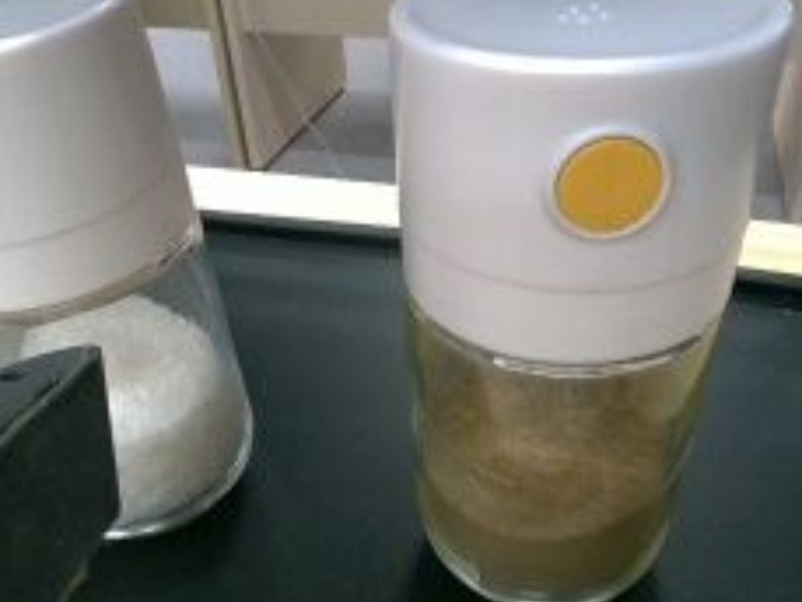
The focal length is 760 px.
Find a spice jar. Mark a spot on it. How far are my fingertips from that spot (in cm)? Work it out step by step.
Where the fingertips would meet: pixel (454, 366), depth ≈ 11.2 cm
Spice jar: pixel (590, 57), depth ≈ 9.7 cm
Ahead = object depth − fingertip depth = 9.7 − 11.2 = -1.5 cm
Right of the fingertips ≈ 1.6 cm
Down from the fingertips ≈ -4.0 cm
Straight-line distance = √(ahead² + right² + down²) = √((-1.5)² + 1.6² + (-4.0)²) = 4.6 cm
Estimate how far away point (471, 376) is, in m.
0.134
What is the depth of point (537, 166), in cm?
10.3
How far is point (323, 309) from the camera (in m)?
0.275
